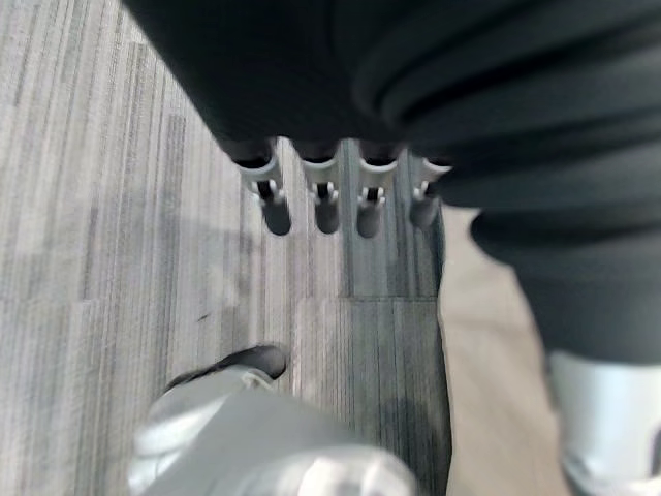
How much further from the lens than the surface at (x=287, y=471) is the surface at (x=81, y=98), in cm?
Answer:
35.9 centimeters
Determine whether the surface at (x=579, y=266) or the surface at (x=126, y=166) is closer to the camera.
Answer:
The surface at (x=579, y=266)
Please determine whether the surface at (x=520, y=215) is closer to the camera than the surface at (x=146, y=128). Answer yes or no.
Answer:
Yes
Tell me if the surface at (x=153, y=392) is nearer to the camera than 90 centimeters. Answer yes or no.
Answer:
Yes
